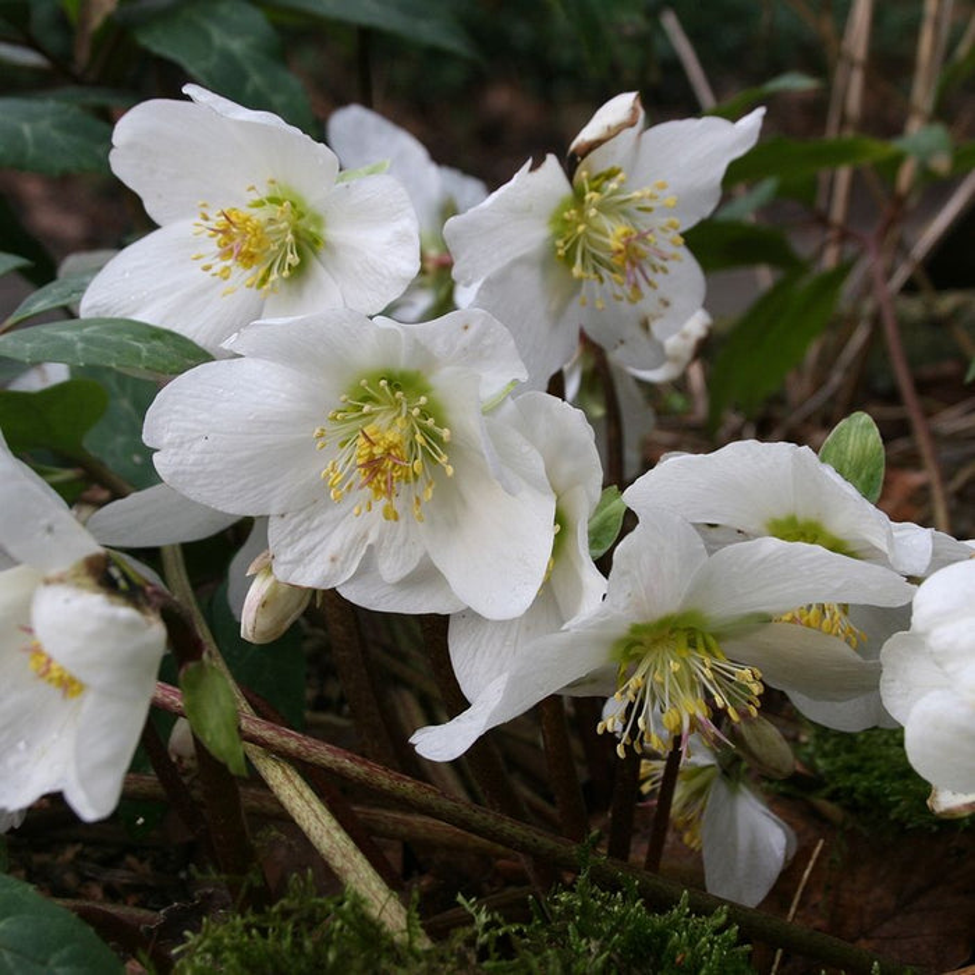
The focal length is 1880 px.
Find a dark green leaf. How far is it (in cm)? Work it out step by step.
Location: (805, 158)
Edge pixels: (729, 167), (893, 145)
Size in the image = √((893 − 729)² + (167 − 145)²) = 165 px
Physical size ≈ 4.5 cm
Distance = focal length × physical size / size in the image = 1880 × 4.5 / 165 = 51.3 cm
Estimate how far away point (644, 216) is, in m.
0.362
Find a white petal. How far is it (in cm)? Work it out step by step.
Location: (212, 156)
Edge pixels: (112, 153), (337, 162)
Size in the image = √((337 − 112)² + (162 − 153)²) = 225 px
Physical size ≈ 4.1 cm
Distance = focal length × physical size / size in the image = 1880 × 4.1 / 225 = 34.3 cm
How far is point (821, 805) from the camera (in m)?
0.372
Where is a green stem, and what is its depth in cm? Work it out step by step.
Location: (294, 783)
Edge pixels: (163, 549), (394, 933)
Size in the image = √((394 − 163)² + (933 − 549)²) = 448 px
Physical size ≈ 7.0 cm
Distance = focal length × physical size / size in the image = 1880 × 7.0 / 448 = 29.4 cm
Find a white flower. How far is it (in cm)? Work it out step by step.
Location: (687, 637)
Edge pixels: (415, 733), (904, 582)
Size in the image = √((904 − 415)² + (733 − 582)²) = 512 px
Physical size ≈ 7.7 cm
Distance = focal length × physical size / size in the image = 1880 × 7.7 / 512 = 28.3 cm
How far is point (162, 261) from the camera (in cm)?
34.7
